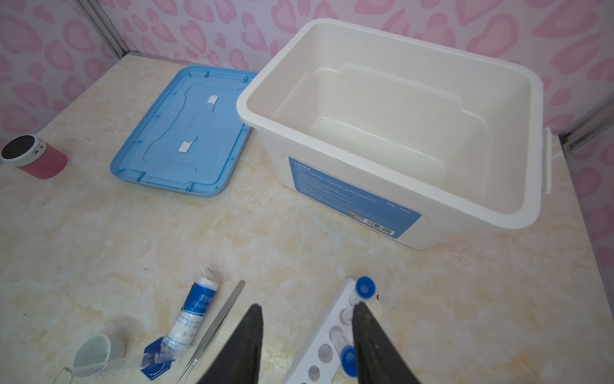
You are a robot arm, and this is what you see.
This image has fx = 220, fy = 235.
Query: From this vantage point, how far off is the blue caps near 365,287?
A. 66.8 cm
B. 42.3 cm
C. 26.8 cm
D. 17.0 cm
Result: D.
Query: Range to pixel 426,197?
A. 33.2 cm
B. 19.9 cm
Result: B.
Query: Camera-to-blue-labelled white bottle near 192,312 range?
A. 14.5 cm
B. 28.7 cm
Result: B.
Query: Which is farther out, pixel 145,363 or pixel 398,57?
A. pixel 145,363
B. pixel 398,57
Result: B.
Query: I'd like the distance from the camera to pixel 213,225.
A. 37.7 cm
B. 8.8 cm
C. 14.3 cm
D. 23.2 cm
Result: A.
